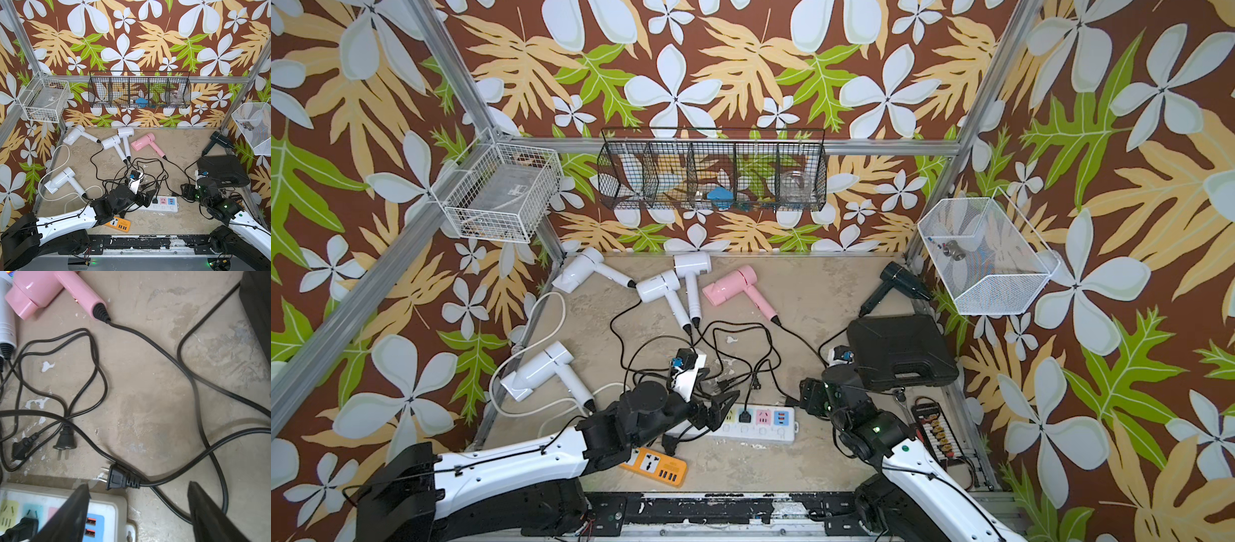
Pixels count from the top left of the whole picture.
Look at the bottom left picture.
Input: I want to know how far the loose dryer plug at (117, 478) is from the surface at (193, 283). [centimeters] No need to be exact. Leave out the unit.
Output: 28
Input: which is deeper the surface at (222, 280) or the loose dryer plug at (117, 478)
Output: surface at (222, 280)
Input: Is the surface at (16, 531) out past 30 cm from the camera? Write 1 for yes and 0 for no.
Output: 0
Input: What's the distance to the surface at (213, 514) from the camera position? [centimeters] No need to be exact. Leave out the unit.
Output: 7
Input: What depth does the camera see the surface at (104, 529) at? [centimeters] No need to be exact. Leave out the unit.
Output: 16
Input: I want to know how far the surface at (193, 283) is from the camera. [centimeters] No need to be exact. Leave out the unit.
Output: 23
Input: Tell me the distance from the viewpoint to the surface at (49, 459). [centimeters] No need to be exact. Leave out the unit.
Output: 24
